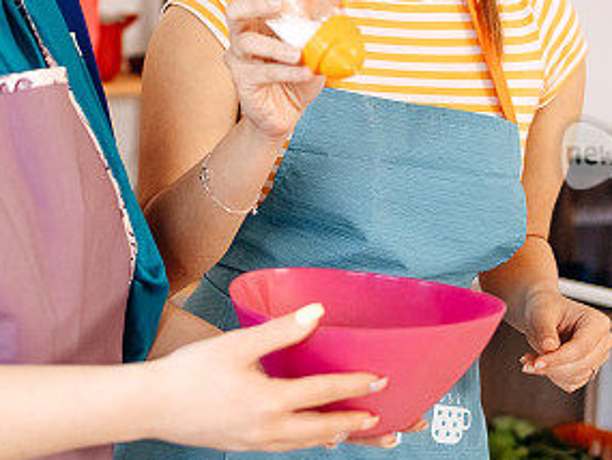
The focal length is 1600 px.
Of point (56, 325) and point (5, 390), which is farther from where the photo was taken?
point (56, 325)

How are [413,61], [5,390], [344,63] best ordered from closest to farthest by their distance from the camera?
[5,390] < [344,63] < [413,61]

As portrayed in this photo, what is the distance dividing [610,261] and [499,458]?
461mm

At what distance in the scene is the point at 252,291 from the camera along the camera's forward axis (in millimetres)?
1211

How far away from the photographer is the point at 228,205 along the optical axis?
1.37m

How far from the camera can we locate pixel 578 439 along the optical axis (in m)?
3.16

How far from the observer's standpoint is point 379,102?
164cm

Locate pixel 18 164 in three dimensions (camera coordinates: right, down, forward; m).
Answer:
(-0.21, -0.05, 1.15)

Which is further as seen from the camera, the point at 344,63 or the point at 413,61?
the point at 413,61

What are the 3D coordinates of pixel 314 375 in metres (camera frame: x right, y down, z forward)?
(0.01, 0.10, 1.07)

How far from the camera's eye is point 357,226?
1.63 m

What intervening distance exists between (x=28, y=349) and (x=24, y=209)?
100mm

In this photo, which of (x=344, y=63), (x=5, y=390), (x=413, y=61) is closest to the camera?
(x=5, y=390)

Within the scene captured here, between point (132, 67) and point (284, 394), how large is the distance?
2513mm

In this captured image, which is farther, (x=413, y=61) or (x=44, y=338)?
(x=413, y=61)

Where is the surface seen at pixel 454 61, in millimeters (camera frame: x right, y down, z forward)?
(154, -176, 1679)

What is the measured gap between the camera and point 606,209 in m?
2.85

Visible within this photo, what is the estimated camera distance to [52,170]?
1182 millimetres

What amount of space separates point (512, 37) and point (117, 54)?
167cm

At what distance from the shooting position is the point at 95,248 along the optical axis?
1219mm

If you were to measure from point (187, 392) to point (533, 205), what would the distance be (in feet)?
3.09

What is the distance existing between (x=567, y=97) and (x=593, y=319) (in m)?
0.28

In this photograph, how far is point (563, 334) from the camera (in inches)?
66.3
